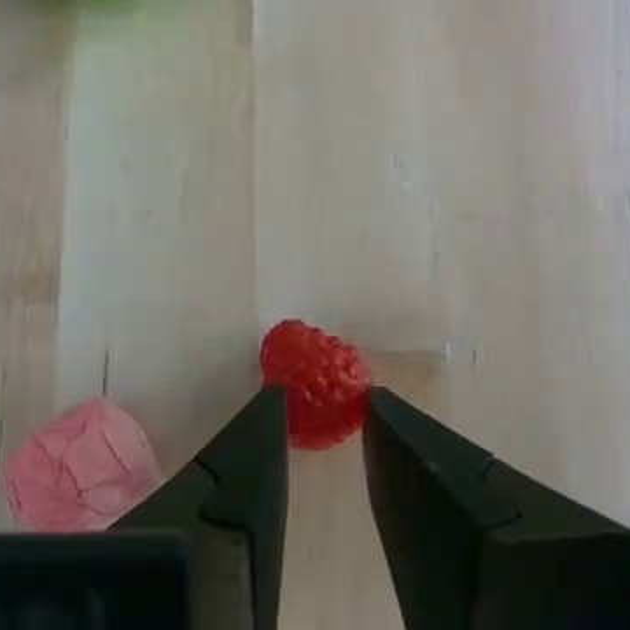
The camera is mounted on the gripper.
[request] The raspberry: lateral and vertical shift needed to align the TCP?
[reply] 0.5 centimetres left, 0.8 centimetres up
